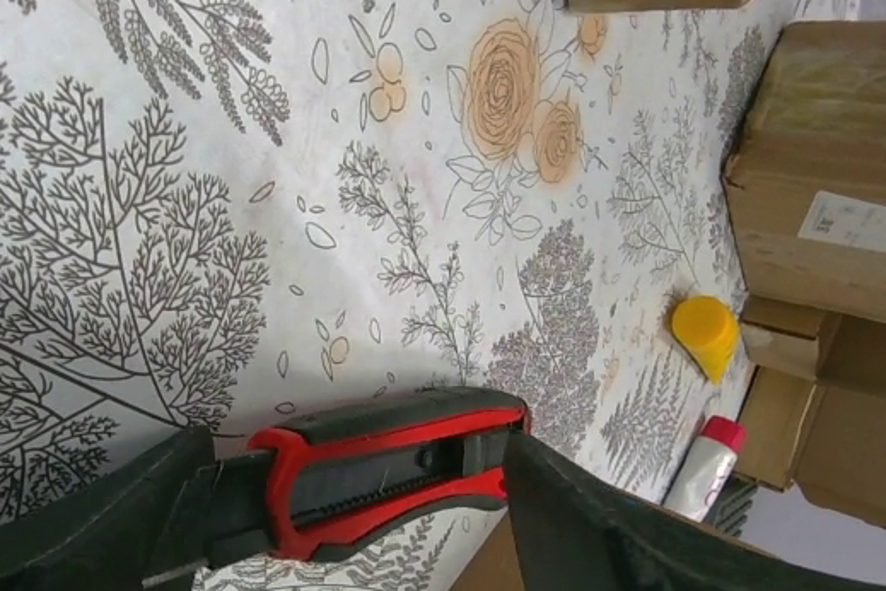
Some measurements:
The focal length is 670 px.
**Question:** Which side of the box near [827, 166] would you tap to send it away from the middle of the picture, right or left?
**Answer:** Left.

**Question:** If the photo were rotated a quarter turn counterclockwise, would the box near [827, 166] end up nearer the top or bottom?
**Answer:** Top.

